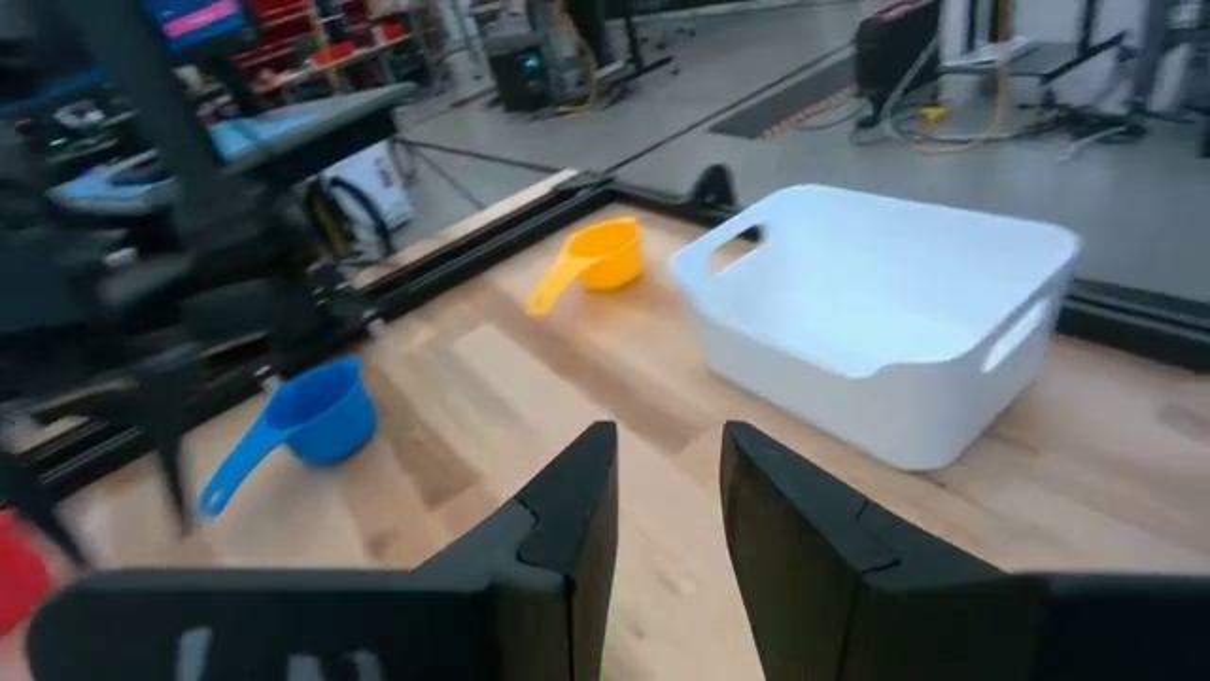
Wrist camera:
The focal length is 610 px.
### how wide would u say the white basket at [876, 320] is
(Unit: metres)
0.201

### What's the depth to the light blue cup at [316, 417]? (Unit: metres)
0.435

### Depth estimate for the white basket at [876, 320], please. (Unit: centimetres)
43.3

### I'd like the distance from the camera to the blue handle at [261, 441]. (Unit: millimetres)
428

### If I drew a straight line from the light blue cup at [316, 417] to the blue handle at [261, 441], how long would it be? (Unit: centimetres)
4.0

